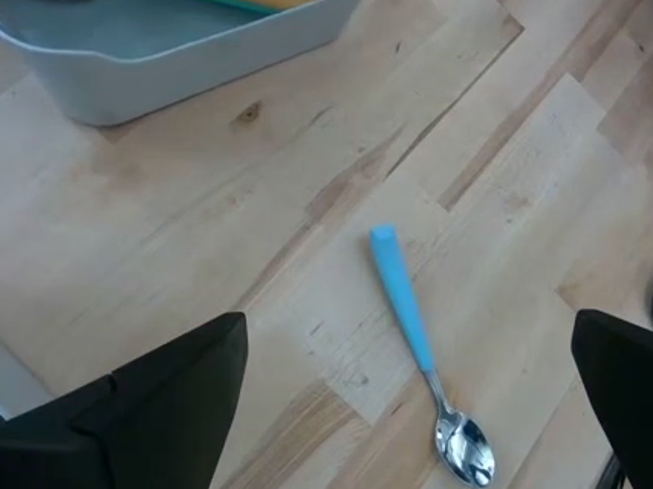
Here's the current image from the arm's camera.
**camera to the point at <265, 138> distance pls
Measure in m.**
0.294 metres

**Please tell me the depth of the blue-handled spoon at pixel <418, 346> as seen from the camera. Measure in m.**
0.282 metres

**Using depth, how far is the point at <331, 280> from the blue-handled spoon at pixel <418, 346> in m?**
0.063 metres

